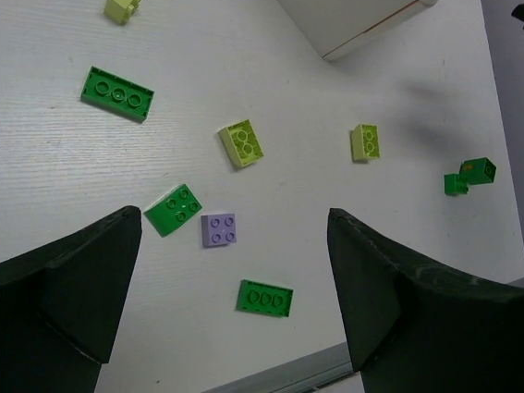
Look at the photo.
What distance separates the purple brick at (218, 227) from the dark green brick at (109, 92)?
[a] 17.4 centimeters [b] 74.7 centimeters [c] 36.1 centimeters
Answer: [a] 17.4 centimeters
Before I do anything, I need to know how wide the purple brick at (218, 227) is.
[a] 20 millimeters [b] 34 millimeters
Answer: [b] 34 millimeters
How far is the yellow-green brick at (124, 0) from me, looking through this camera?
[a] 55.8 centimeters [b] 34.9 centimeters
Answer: [b] 34.9 centimeters
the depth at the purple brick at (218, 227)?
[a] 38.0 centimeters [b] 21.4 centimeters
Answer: [a] 38.0 centimeters
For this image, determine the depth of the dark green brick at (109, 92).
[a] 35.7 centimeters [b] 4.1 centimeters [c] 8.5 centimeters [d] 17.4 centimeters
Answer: [a] 35.7 centimeters
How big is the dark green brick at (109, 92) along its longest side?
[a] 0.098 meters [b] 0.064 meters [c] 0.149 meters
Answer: [b] 0.064 meters
